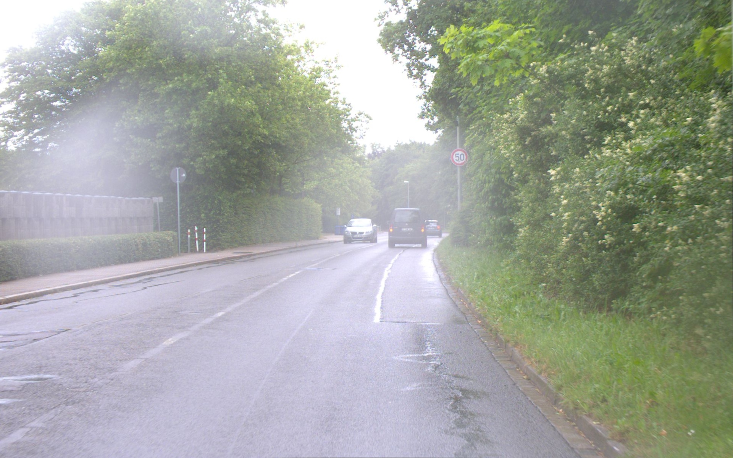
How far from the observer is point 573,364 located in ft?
34.1

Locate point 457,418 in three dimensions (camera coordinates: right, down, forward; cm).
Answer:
(68, 140, 952)

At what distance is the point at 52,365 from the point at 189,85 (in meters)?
41.9

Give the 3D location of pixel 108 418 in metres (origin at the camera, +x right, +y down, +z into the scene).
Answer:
(-1.83, 1.38, 9.36)

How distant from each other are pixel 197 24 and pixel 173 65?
369 centimetres

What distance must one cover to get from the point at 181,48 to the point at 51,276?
89.3 ft

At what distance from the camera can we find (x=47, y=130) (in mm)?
63122

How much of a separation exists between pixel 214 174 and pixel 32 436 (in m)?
48.8

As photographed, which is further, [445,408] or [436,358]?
[436,358]

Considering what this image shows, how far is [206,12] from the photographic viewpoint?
53.8 metres

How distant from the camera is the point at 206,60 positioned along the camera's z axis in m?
56.3

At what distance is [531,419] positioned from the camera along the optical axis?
942 cm

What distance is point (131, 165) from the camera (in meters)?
58.1

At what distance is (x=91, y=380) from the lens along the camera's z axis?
1126 centimetres

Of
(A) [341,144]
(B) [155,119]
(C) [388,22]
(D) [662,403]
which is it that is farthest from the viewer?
(A) [341,144]

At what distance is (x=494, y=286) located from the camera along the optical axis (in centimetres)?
2091

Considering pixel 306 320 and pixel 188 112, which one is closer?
pixel 306 320

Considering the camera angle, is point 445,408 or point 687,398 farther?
point 445,408

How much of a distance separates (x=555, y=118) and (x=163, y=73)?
4093 cm

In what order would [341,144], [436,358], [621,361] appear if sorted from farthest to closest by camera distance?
[341,144] > [436,358] > [621,361]

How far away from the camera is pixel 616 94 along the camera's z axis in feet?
53.9

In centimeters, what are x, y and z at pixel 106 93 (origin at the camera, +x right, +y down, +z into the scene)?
(-1186, -597, 6020)

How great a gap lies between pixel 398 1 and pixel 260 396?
23.3m
